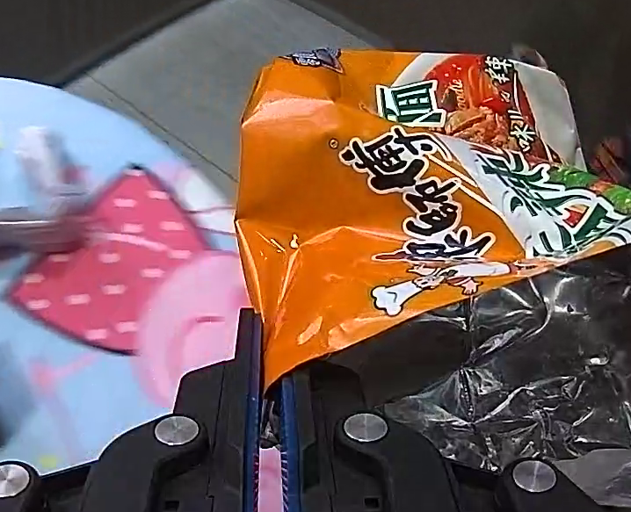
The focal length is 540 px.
Give me the depth of the spot at (x=218, y=462).
=> 8.0 cm
How much deeper does the spot at (x=143, y=93) sit in the image than the spot at (x=31, y=29)?
=> 24.9 cm
Does the spot at (x=134, y=263) or the spot at (x=486, y=25) sit farther from the camera?
=> the spot at (x=486, y=25)
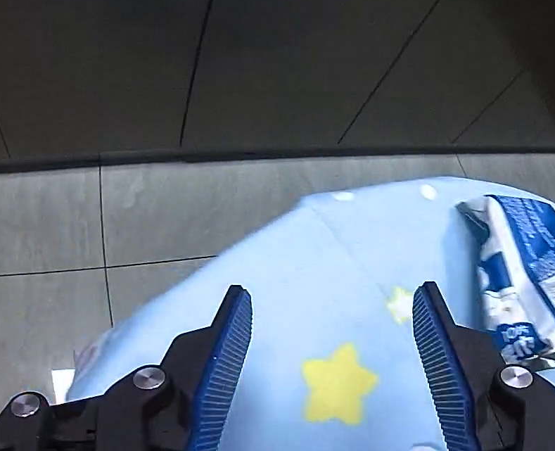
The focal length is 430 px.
Give me the depth of the spot at (x=511, y=39).
=> 67.4 cm
How much deeper does the spot at (x=515, y=144) sit in the image than the spot at (x=464, y=264)?
=> 89.7 cm
Does the spot at (x=162, y=398) or the spot at (x=422, y=407) sit farther from the camera?
=> the spot at (x=422, y=407)
